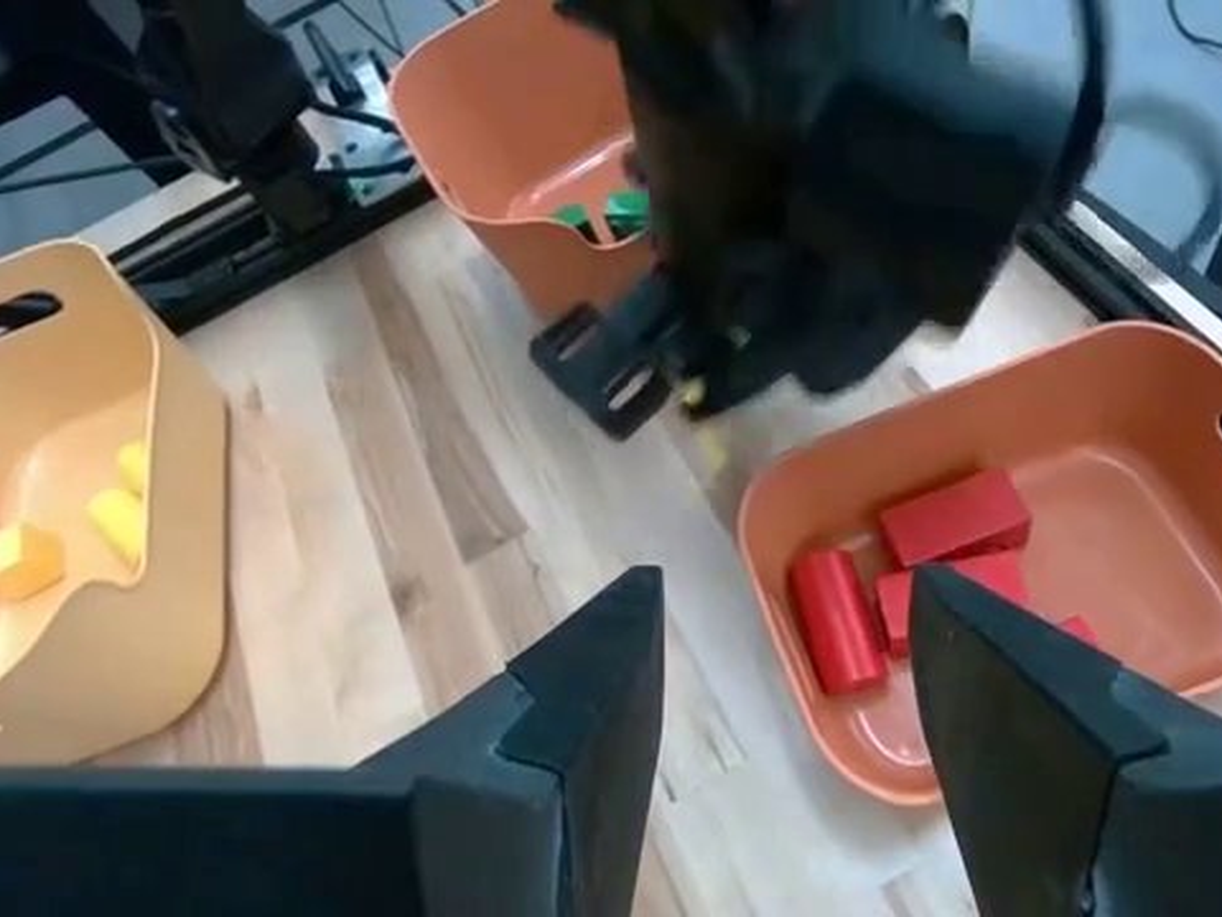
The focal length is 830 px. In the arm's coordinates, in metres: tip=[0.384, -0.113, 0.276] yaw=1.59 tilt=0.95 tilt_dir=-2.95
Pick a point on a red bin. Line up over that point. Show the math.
Red bin: at (1200, 485)
Where the gripper would land: (878, 865)
Gap right in the picture ≈ 0.155 m
Gap up in the picture ≈ 0.142 m
Picture right, in the arm's axes = (cos(yaw), sin(yaw)) = (cos(1.59), sin(1.59)) = (-0.019, 1.000)
Picture up, in the arm's axes = (-sin(yaw), cos(yaw)) = (-1.000, -0.019)
Move = gap right × picture right + gap up × picture up = 0.155 × (-0.019, 1.000) + 0.142 × (-1.000, -0.019) = (-0.145, 0.152) m
New position = tip + move = (0.384, -0.113) + (-0.145, 0.152) = (0.239, 0.039) m
Length of the move = √((-0.145)² + 0.152²) = 0.210 m
Lined up already (within 0.02 m)? 0.210 ≥ 0.02, so no
